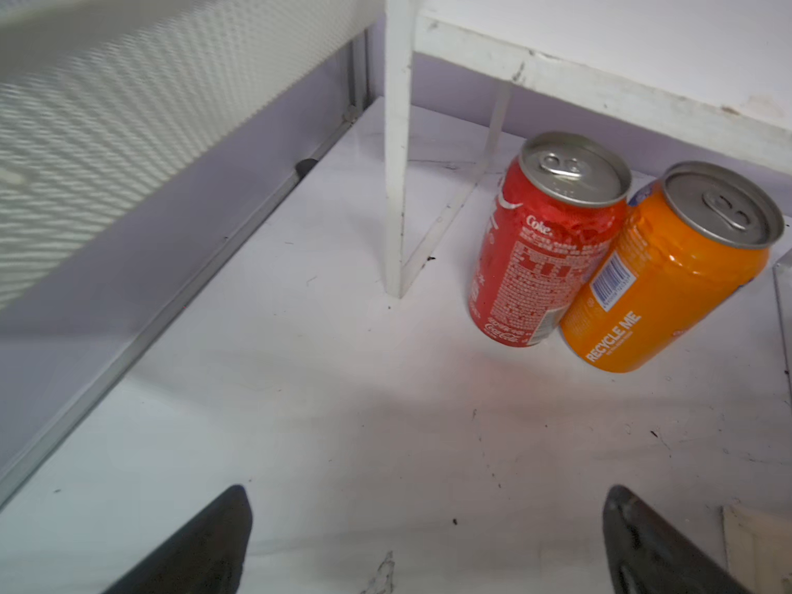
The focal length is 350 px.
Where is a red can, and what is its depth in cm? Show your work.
Location: (545, 243)
Edges: (492, 214), (597, 267)
Apparent size = sqrt((597 - 492)^2 + (267 - 214)^2) = 118 px
True size: about 5.9 cm
Distance = focal length * true size / apparent size = 350 * 5.9 / 118 = 17.5 cm
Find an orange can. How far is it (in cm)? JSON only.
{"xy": [670, 264], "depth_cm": 16.1}
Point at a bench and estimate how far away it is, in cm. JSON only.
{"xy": [319, 405], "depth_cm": 21.2}
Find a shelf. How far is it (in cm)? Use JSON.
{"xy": [643, 91], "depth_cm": 11.1}
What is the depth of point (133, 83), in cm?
9.1
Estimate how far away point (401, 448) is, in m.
0.203
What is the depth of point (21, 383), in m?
0.187
